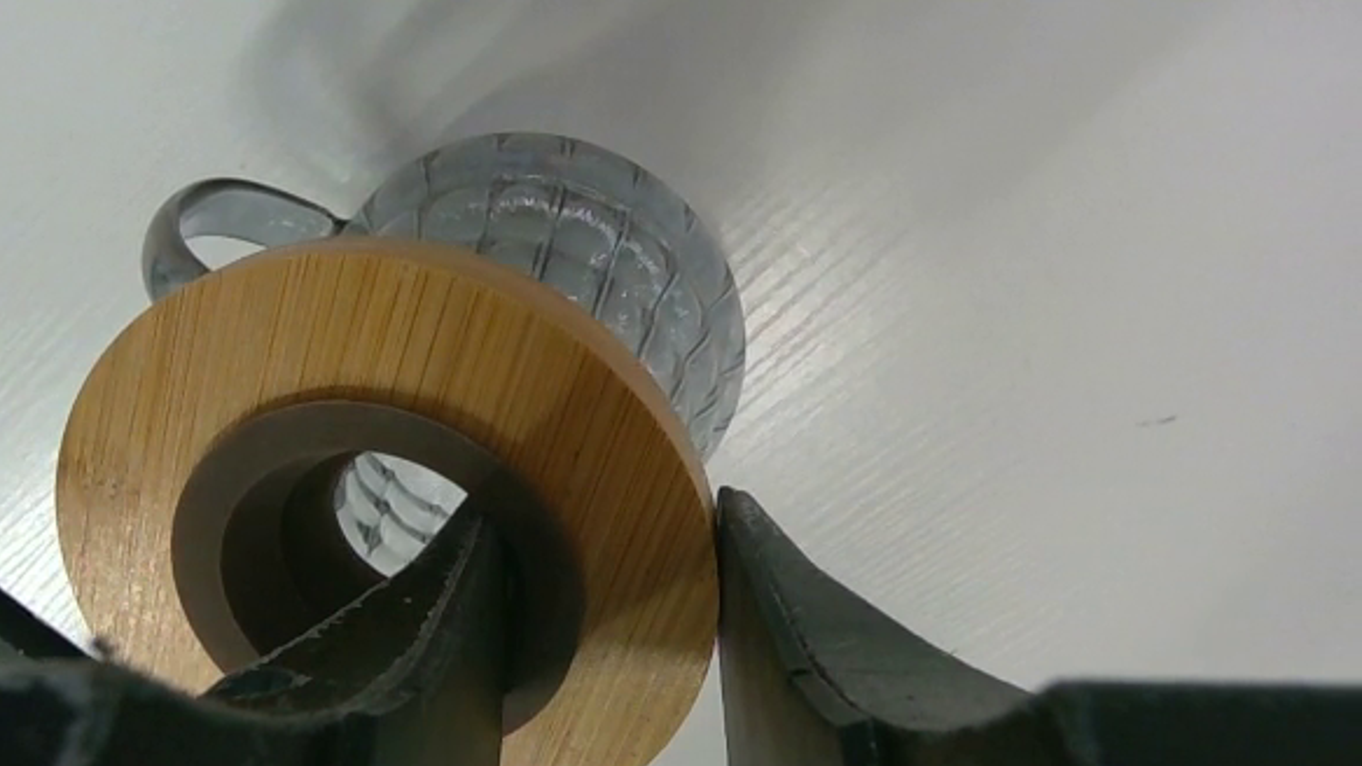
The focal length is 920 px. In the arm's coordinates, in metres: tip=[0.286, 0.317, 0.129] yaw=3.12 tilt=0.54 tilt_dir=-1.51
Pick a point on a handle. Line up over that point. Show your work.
Handle: at (237, 209)
Going straight down, the gripper lands at: (617, 503)
Offset right in the picture ~ -0.092 m
Offset up in the picture ~ 0.038 m
Picture right, in the arm's axes = (cos(yaw), sin(yaw)) = (cos(3.12), sin(3.12)) = (-1.000, 0.022)
Picture up, in the arm's axes = (-sin(yaw), cos(yaw)) = (-0.022, -1.000)
Move = offset right * picture right + offset up * picture up = -0.092 * (-1.000, 0.022) + 0.038 * (-0.022, -1.000) = (0.091, -0.040) m
Goal = tip + move = (0.286, 0.317) + (0.091, -0.040) = (0.377, 0.277) m
Distance to move = sqrt(0.091**2 + (-0.040)**2) = 0.099 m
Lined up before moving (within 0.02 m)? 0.099 >= 0.02, so no
